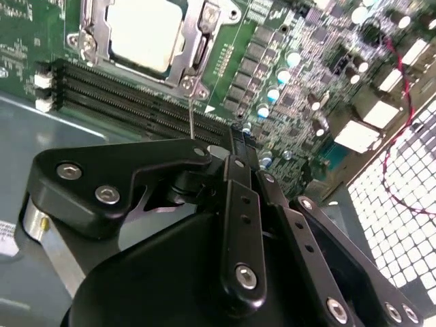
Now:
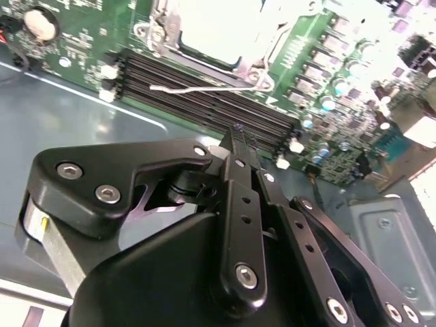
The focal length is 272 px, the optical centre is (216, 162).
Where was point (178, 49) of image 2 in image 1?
[109, 58]
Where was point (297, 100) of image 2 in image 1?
[234, 108]
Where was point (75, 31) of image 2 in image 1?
[10, 41]
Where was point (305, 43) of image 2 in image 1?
[233, 52]
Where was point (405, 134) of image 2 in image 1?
[335, 139]
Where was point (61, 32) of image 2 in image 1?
out of view
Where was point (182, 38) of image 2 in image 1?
[112, 48]
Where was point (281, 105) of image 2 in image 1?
[220, 114]
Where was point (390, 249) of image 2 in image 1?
hidden
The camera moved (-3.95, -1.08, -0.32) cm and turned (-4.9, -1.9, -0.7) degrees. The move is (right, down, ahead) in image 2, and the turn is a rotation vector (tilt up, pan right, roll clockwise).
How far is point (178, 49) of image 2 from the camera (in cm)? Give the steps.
In image 1: (109, 58)
Lens distortion: small
With the camera's turn undone = (109, 58) rotated by (4.9, 1.9, 0.7) degrees = (117, 31)
Disparity in x = 117 - 178 = -61 px
Pixels from centre = 117 - 216 = -99 px
Depth = (focal length × move right - pixels from centre × move ahead) / disparity = (272 × (-3.95) - (-99) × (-0.32)) / (-61) = (-1074.4 - 31.68) / (-61) = -1106.08 / (-61) = 18.1 cm
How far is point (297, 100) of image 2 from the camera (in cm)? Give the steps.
In image 1: (234, 108)
Lens distortion: small
With the camera's turn undone = (234, 108) rotated by (4.9, 1.9, 0.7) degrees = (244, 83)
Disparity in x = 244 - 297 = -53 px
Pixels from centre = 244 - 216 = 28 px
Depth = (focal length × move right - pixels from centre × move ahead) / disparity = (272 × (-3.95) - 28 × (-0.32)) / (-53) = (-1074.4 - (-8.96)) / (-53) = -1065.44 / (-53) = 20.1 cm
